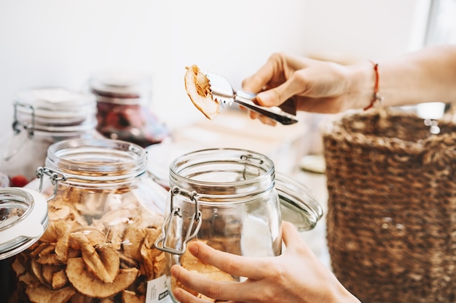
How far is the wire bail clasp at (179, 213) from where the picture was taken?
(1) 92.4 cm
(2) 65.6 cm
(2) 65.6 cm
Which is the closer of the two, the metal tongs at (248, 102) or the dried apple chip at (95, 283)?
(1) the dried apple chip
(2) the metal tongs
(1) the dried apple chip
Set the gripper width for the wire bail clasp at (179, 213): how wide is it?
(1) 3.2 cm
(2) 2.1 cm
(1) 3.2 cm
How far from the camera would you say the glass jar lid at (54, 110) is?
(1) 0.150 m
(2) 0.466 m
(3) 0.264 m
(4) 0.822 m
(4) 0.822 m
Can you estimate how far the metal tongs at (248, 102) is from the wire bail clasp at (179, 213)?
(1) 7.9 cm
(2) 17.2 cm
(2) 17.2 cm
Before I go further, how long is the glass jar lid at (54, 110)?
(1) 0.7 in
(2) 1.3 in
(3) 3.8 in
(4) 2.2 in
(3) 3.8 in
